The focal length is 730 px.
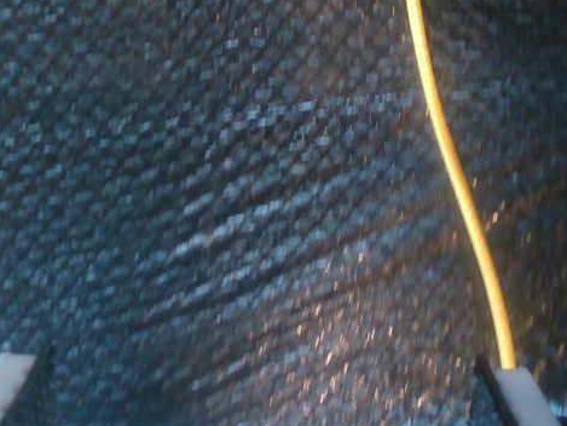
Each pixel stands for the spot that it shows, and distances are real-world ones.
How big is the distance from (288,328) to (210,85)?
122 millimetres

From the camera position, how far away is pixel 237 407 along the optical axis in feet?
1.196

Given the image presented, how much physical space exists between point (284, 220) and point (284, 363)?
0.070 metres

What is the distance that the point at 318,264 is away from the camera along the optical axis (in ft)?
1.163

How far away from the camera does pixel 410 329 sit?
1.175ft

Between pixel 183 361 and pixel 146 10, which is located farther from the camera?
pixel 183 361

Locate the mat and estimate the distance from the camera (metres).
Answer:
[177,203], 0.350 metres

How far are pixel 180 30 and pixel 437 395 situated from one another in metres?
0.212

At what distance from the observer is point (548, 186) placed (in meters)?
0.348

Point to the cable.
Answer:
[441,142]

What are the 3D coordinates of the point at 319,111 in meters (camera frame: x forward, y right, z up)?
(0.343, 0.017, 0.047)

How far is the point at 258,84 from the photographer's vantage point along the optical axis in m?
0.341

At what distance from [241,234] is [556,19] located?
175 millimetres

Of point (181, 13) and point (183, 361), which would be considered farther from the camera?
point (183, 361)

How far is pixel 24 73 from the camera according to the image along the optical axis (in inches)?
13.37

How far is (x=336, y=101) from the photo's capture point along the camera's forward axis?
1.123 feet

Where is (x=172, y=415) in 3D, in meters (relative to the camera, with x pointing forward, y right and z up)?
(0.366, -0.055, -0.099)

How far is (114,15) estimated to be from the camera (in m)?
0.335
